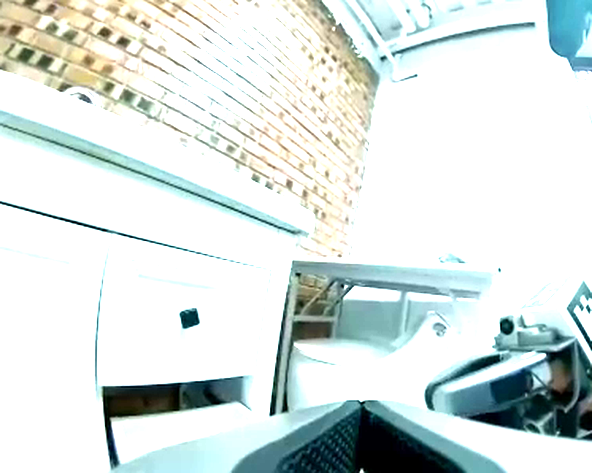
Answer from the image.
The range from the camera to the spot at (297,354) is 777mm.
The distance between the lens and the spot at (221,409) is 416mm.
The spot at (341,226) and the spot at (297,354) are 812mm apart.
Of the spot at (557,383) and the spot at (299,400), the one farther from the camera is the spot at (299,400).
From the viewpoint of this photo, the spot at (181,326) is 364mm away.
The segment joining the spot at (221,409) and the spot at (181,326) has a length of 211mm.
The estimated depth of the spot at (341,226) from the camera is 1380mm.
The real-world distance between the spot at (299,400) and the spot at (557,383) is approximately 782mm.
